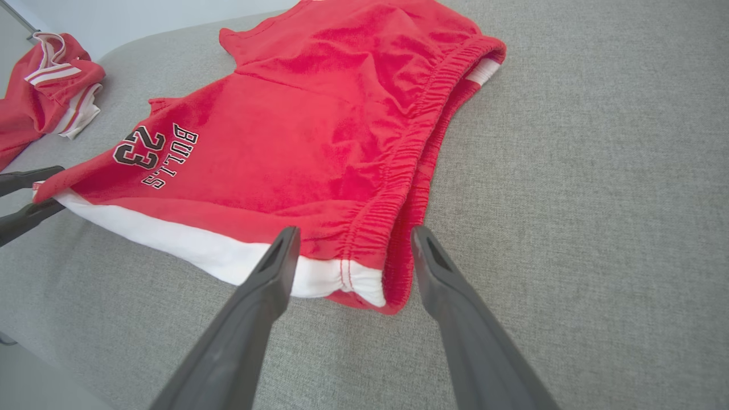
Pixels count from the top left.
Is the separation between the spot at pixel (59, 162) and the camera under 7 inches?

No.

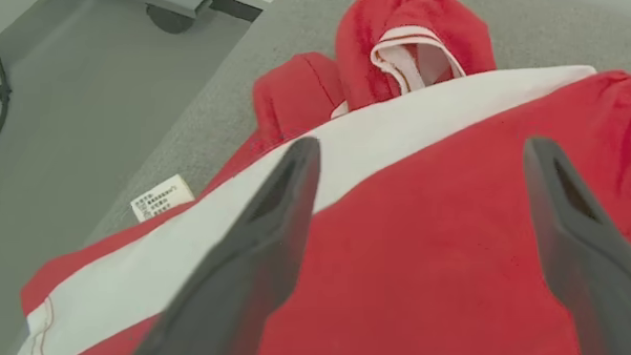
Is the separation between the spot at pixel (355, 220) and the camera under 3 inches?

No.

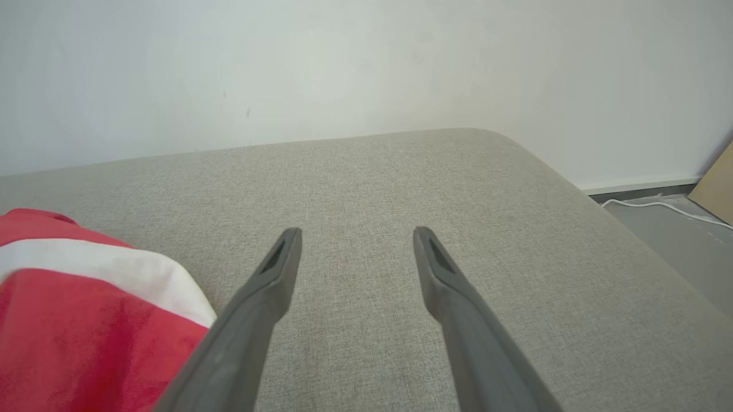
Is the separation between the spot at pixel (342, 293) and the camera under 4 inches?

No.

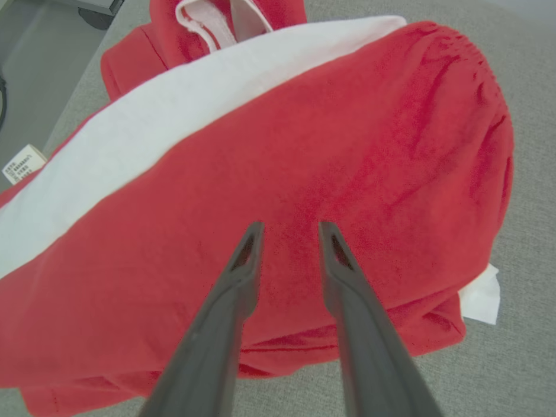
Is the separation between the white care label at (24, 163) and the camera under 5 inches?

No.

